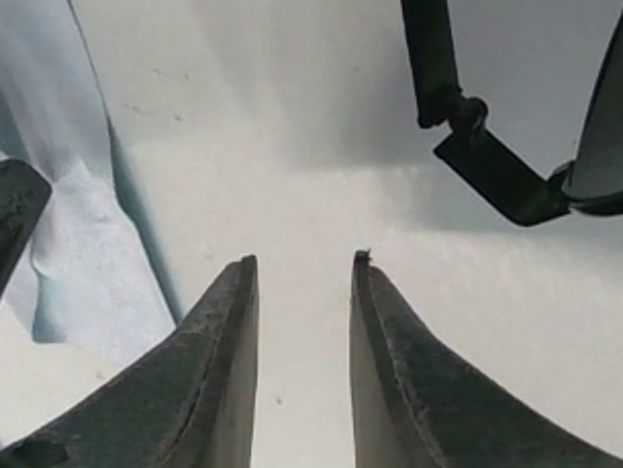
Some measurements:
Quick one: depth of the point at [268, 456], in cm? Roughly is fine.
24 centimetres from the camera.
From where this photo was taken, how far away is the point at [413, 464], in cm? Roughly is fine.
The depth is 7 centimetres.
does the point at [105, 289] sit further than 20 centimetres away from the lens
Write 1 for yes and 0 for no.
1
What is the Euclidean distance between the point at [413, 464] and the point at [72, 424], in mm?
roughly 33 millimetres
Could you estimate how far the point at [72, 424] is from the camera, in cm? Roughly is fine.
Around 8 centimetres.
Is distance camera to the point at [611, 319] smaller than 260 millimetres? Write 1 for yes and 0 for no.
1
